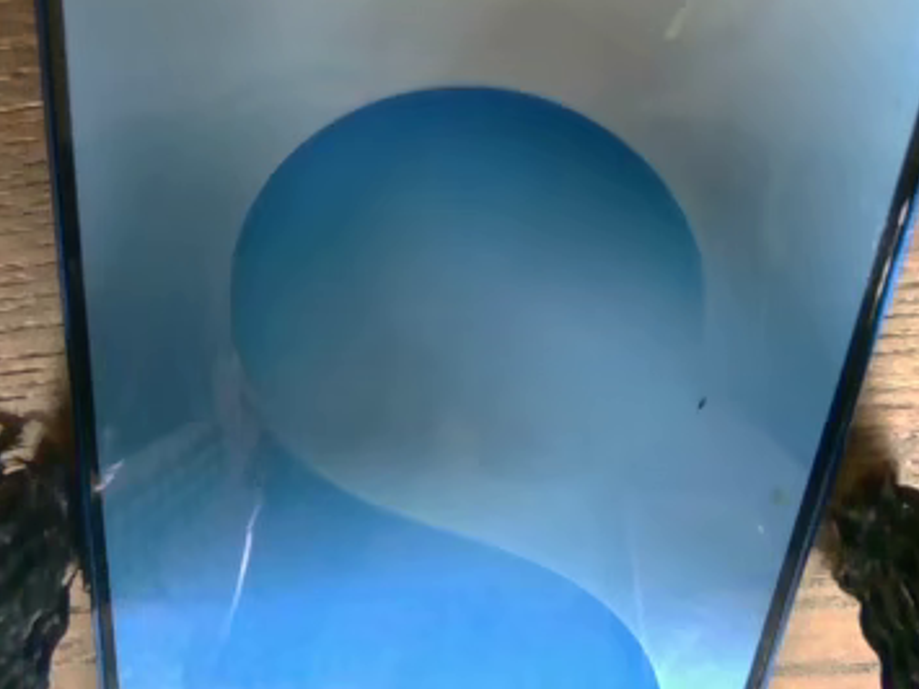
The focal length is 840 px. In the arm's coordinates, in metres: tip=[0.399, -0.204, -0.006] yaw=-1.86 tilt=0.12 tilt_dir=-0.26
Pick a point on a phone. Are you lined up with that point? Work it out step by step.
Phone: at (506, 22)
Where the gripper would land: (472, 524)
Gap right in the picture ≈ 0.002 m
Gap up in the picture ≈ 0.056 m
Picture right, in the arm's axes = (cos(yaw), sin(yaw)) = (cos(-1.86), sin(-1.86)) = (-0.285, -0.958)
Picture up, in the arm's axes = (-sin(yaw), cos(yaw)) = (0.958, -0.285)
Move = gap right × picture right + gap up × picture up = 0.002 × (-0.285, -0.958) + 0.056 × (0.958, -0.285) = (0.053, -0.018) m
Target = tip + move = (0.399, -0.204) + (0.053, -0.018) = (0.452, -0.222) m
Length of the move = √(0.053² + (-0.018)²) = 0.056 m
Lined up (within 0.02 m)? 0.056 ≥ 0.02, so no
